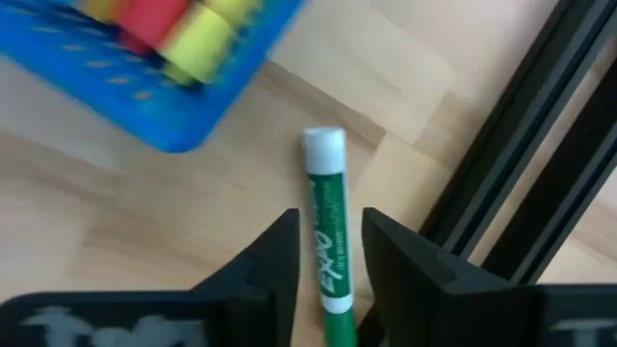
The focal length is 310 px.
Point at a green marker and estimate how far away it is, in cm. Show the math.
Position in the image: (324, 139)
Edge pixels: (315, 238), (348, 236)
Span in the image = √((348 − 315)² + (238 − 236)²) = 33 px
Physical span ≈ 1.7 cm
Distance = focal length × physical span ÷ span in the image = 310 × 1.7 ÷ 33 = 16.0 cm
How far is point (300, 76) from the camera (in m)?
0.15
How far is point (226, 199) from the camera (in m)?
0.15
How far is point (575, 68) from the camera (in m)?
0.17
